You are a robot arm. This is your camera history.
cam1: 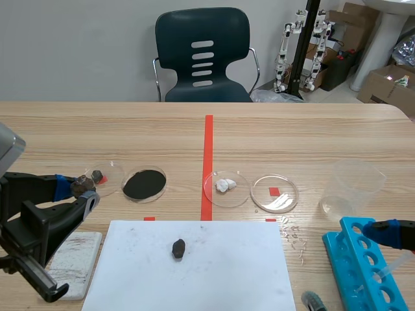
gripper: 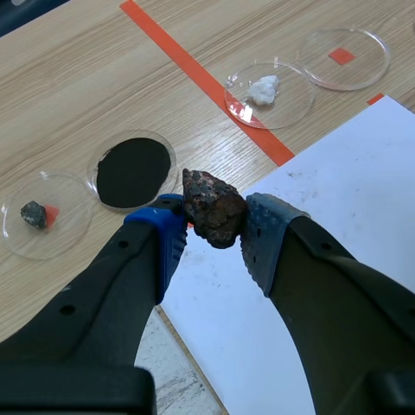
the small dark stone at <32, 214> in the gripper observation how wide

approx. 0.022 metres

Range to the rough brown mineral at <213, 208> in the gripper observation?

approx. 0.139 metres

